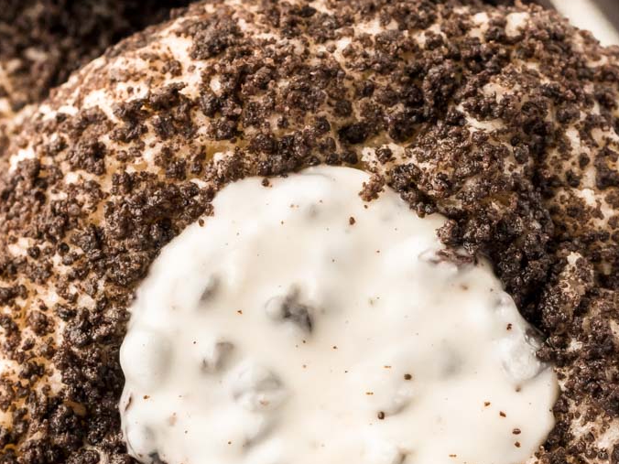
In this picture, how far from the camera is the white chocolate kiss at pixel (328,370)?
226 mm
